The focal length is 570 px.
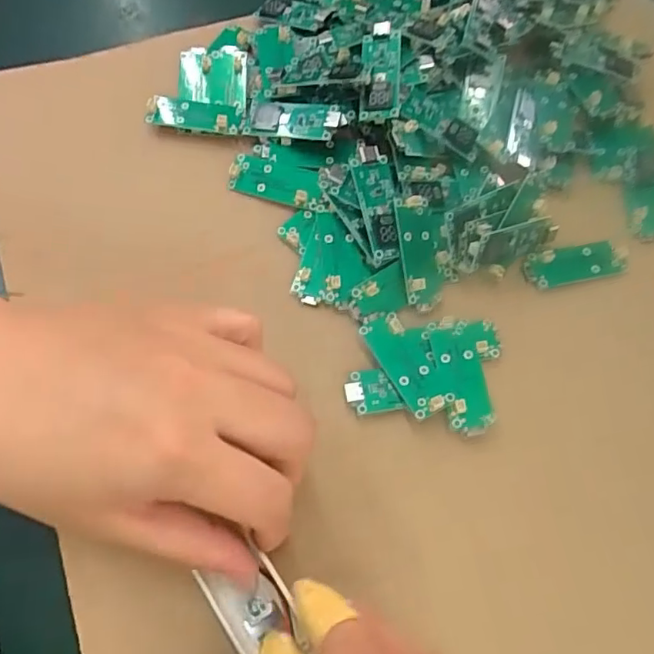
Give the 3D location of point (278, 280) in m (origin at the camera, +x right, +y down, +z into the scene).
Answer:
(-0.022, -0.021, 0.264)

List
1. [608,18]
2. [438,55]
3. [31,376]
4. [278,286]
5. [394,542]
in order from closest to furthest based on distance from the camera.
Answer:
[31,376]
[394,542]
[278,286]
[438,55]
[608,18]

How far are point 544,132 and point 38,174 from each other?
26.3 cm

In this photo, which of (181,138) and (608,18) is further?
(608,18)

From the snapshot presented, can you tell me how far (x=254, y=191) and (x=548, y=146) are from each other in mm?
150

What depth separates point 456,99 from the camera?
11.90 inches

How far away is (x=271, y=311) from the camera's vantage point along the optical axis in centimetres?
25.7

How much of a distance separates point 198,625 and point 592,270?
0.23 m

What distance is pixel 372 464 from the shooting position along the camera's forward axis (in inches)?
9.06

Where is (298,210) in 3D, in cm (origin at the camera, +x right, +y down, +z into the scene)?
(-1.4, -5.7, 27.7)

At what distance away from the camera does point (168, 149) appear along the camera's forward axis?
0.975 ft

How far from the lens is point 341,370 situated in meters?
0.24

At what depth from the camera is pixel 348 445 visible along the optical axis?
0.758 ft

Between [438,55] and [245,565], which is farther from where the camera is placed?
[438,55]

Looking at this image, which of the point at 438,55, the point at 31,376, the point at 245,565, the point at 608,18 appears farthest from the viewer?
the point at 608,18

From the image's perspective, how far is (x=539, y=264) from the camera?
270mm

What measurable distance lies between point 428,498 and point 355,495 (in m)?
0.03

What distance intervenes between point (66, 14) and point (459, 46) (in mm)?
252

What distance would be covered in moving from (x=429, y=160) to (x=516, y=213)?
5.2 centimetres

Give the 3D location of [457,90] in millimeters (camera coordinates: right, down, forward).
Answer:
(70, -126, 306)

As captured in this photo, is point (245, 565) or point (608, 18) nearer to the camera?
point (245, 565)

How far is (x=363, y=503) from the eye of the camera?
0.23 meters

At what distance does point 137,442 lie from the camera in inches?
6.06
